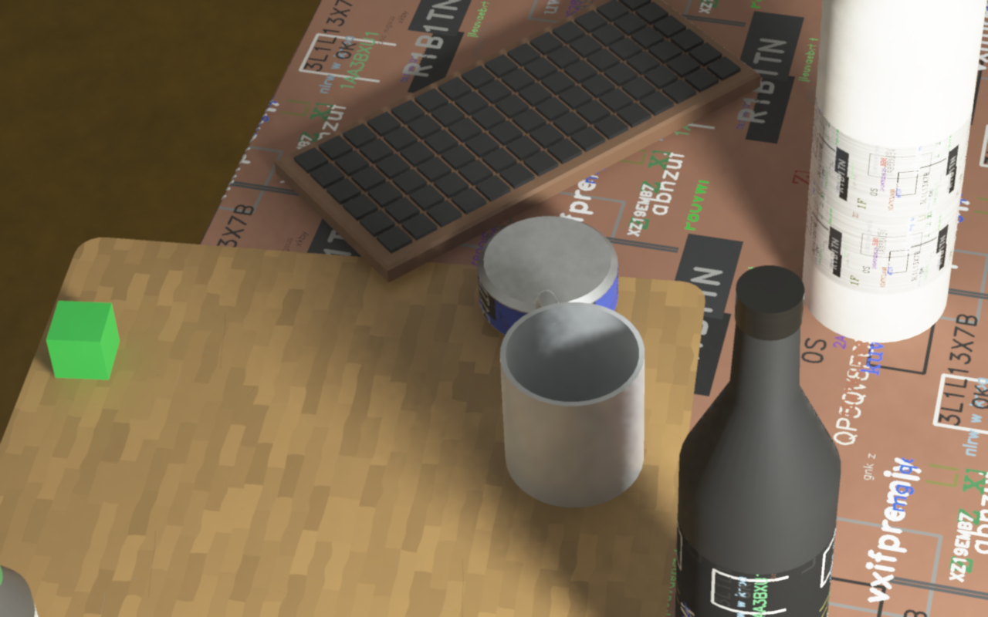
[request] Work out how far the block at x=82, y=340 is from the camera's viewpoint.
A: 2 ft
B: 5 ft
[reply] B
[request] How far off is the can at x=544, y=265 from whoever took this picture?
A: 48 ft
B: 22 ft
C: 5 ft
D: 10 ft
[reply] C
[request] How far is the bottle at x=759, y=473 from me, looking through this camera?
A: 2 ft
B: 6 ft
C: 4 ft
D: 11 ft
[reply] C
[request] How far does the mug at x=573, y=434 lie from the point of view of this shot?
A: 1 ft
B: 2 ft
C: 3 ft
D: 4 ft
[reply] D
